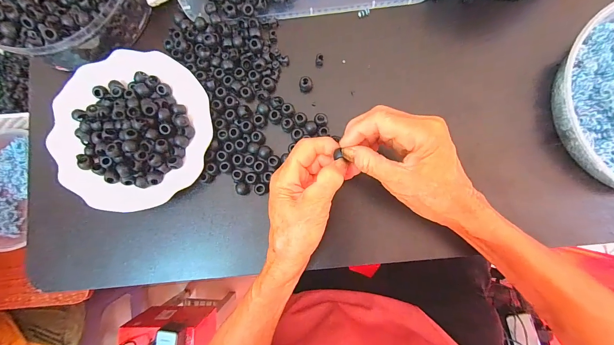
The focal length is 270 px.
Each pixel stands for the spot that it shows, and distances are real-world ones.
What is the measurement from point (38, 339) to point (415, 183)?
0.92 meters

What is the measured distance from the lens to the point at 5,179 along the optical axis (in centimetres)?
55.8

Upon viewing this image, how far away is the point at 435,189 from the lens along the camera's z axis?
0.700ft

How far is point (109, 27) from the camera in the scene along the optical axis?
1.004 feet

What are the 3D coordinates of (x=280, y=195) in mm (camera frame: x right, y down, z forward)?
(-24, 21, 246)

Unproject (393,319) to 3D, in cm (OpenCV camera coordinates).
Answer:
(11.9, 20.2, 37.2)

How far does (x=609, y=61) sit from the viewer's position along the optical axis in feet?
0.94

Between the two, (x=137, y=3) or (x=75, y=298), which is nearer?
(x=137, y=3)

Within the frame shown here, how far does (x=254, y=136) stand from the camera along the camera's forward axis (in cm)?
31.4

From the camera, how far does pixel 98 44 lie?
31.5 cm

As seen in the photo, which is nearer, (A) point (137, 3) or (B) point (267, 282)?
(B) point (267, 282)

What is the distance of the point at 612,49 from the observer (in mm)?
293

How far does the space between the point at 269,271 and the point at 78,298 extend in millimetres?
559

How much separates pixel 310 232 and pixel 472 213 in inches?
5.22

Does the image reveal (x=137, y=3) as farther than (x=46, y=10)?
Yes

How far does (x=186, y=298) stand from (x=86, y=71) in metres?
1.00

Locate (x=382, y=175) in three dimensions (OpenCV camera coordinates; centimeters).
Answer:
(6.4, 0.3, 23.0)

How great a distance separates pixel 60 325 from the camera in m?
0.68

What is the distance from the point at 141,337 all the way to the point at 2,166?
51.6cm

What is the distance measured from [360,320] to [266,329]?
133 millimetres

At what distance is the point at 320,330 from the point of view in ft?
1.10

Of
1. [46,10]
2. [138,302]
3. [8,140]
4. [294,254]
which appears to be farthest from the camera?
[138,302]

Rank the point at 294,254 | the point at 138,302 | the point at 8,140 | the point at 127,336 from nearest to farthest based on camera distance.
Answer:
1. the point at 294,254
2. the point at 8,140
3. the point at 127,336
4. the point at 138,302
